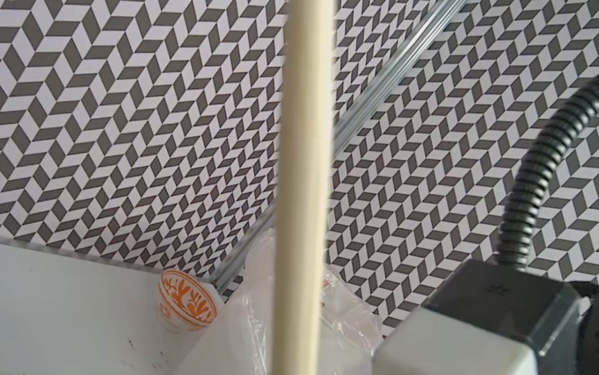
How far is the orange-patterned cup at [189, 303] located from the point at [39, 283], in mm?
232 mm.
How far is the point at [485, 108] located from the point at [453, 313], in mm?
779 mm.
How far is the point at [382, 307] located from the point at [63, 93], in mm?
588 mm.
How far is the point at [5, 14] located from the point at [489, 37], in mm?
736 mm.
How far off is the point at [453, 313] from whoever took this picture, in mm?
112 mm.
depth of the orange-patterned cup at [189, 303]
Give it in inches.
28.5 in.
